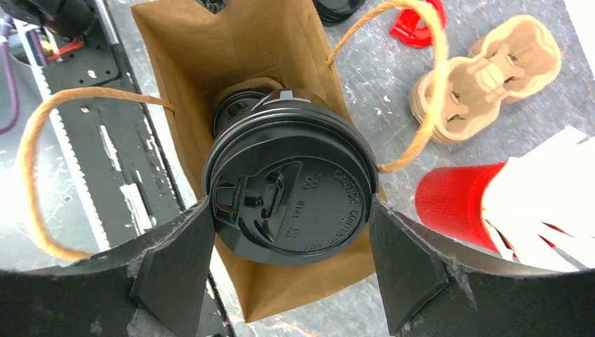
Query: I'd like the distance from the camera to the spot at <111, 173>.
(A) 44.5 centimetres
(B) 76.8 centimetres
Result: A
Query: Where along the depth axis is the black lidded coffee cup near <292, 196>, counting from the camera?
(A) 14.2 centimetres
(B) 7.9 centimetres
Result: A
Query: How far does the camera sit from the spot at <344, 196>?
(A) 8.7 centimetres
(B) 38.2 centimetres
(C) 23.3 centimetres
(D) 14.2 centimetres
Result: D
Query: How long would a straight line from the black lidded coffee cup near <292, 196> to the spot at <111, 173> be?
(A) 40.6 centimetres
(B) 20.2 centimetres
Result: A
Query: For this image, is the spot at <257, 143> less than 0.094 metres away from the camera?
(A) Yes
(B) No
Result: B
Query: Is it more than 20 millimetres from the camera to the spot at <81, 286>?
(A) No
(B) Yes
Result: B
